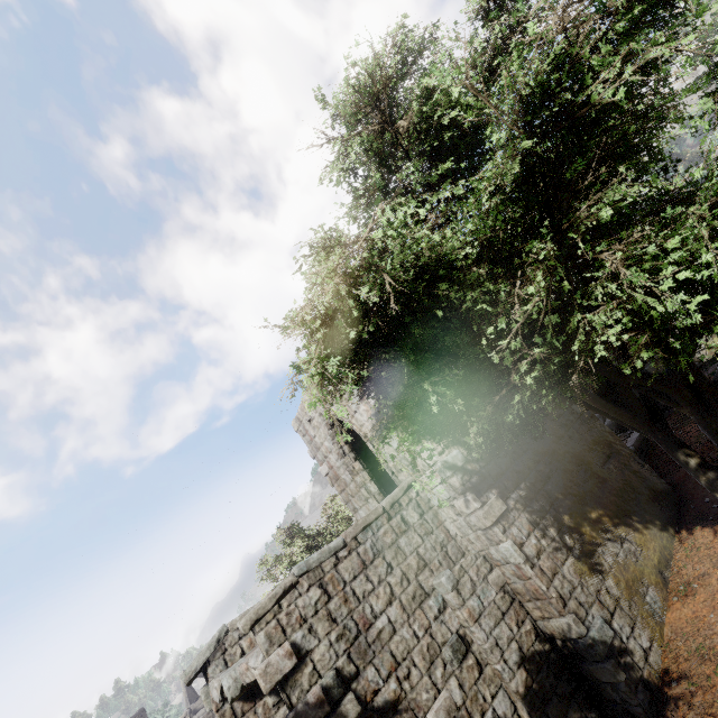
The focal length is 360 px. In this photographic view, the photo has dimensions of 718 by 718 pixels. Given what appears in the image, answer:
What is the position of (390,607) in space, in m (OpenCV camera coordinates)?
(0.66, 5.13, 7.41)

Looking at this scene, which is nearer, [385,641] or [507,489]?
[385,641]

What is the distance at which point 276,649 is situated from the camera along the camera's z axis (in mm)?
6441

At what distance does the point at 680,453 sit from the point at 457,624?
5492mm

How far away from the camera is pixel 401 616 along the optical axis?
7367 millimetres

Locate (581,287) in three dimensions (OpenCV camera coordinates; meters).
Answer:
(3.63, -1.16, 5.85)

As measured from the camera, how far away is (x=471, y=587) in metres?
7.78

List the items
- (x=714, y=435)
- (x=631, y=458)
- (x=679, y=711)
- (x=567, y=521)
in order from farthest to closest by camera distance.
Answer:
(x=631, y=458)
(x=567, y=521)
(x=679, y=711)
(x=714, y=435)

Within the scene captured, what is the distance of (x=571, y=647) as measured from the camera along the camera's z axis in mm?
7293

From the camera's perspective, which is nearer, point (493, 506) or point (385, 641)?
point (385, 641)

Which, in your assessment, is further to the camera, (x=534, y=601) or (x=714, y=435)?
(x=534, y=601)

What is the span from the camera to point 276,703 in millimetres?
8289

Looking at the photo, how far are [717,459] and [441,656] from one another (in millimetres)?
9432

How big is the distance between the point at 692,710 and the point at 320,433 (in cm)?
1022

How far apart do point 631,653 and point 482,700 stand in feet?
10.1

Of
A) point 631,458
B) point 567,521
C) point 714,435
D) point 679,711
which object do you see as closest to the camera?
point 714,435

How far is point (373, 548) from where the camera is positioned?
801cm

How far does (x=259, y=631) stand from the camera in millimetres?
6520

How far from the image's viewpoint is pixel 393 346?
542 cm

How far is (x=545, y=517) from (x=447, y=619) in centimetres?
318

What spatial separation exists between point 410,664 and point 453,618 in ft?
4.32

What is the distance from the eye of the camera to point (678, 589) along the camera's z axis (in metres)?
8.06

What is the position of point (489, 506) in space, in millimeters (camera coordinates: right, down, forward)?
(2918, 3294, 8016)
